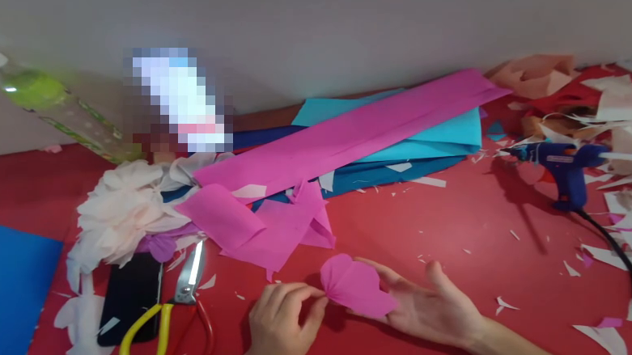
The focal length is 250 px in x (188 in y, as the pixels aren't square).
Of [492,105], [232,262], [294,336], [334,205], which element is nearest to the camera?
[294,336]

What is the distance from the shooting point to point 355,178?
39.9cm

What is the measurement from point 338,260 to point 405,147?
0.259 metres

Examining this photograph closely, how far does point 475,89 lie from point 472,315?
16.87 inches

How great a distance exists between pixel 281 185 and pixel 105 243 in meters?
0.250

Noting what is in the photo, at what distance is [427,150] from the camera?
0.411 m

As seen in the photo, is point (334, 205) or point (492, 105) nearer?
point (334, 205)

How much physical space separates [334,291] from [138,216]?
0.307m

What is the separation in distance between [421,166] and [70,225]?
1.915 feet

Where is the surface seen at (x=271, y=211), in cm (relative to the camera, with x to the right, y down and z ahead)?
(-6.6, 6.6, 36.9)

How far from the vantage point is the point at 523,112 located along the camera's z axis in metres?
0.470

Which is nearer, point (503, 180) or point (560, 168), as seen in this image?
point (560, 168)

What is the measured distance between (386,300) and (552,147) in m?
0.326

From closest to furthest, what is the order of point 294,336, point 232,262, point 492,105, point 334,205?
point 294,336 < point 232,262 < point 334,205 < point 492,105

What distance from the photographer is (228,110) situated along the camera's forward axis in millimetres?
455

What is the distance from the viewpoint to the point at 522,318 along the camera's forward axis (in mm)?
245

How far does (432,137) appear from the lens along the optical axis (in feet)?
1.345

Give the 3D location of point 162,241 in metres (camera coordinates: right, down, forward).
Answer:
(-0.218, 0.119, 0.340)

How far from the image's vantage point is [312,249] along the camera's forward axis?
0.323m

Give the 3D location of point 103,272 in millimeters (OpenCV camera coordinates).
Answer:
(-305, 176, 329)

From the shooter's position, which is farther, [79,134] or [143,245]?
[79,134]

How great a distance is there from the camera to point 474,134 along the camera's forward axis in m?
0.408

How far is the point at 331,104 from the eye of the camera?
1.634 ft
